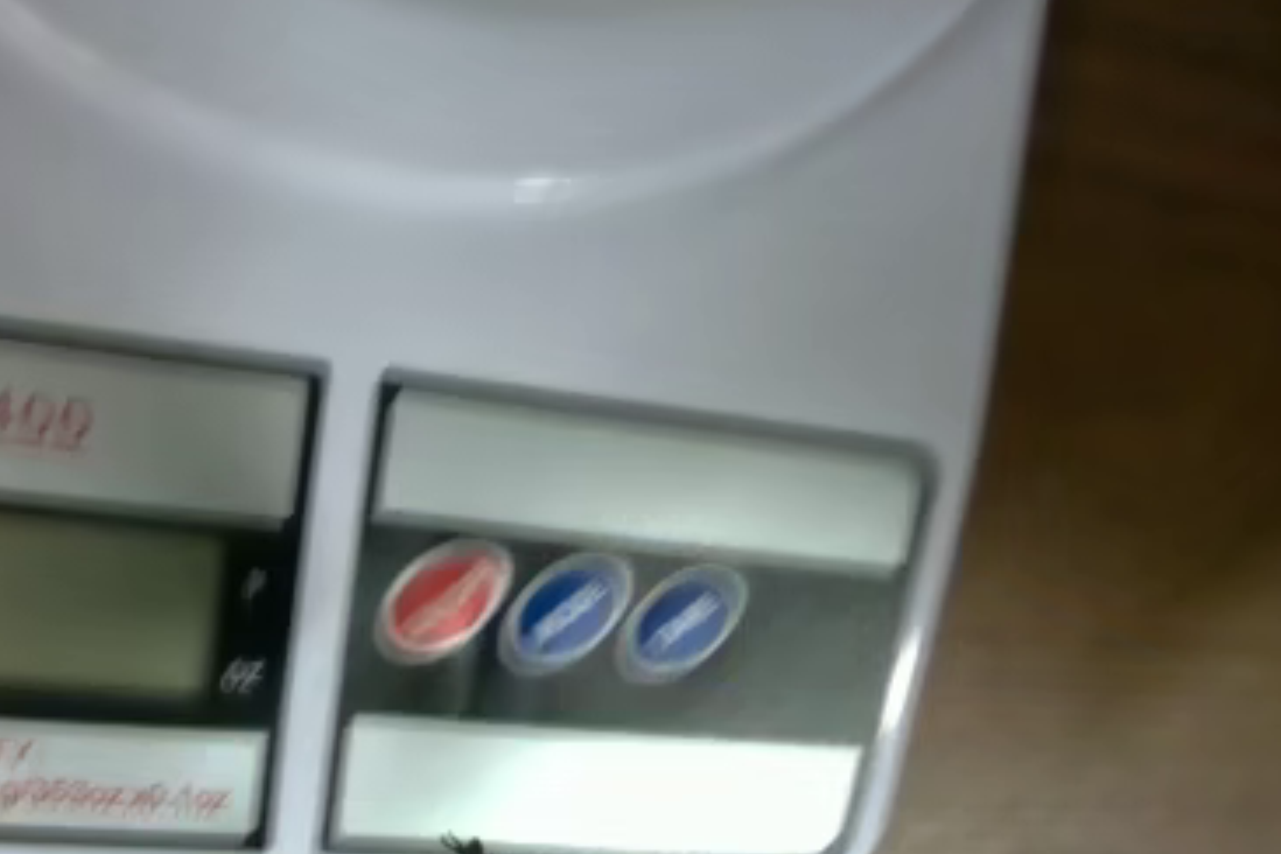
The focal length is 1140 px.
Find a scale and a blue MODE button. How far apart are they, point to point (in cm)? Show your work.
Scale: pixel (253, 320), depth ≈ 11.7 cm
Blue MODE button: pixel (691, 614), depth ≈ 13.6 cm
Difference in the image plane ≈ 5.7 cm
Depth difference = 13.6 - 11.7 = 1.9 cm
Total distance = √(difference in the image plane² + depth difference²) = √(5.7² + 1.9²) = 6.0 cm
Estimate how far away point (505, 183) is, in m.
0.11
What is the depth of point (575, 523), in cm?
13.0
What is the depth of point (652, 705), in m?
0.14
